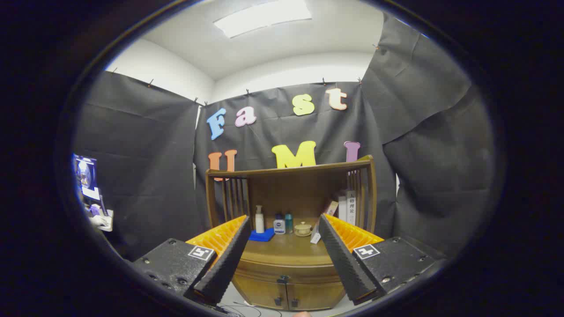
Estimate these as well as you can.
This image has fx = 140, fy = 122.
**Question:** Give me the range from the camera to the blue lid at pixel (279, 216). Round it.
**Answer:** 27 in

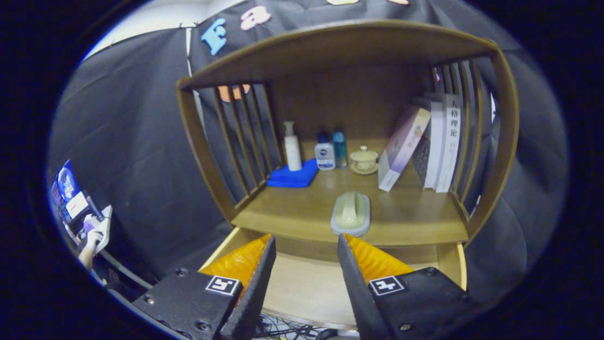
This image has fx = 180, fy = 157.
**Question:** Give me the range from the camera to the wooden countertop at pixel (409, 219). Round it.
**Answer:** 12 in

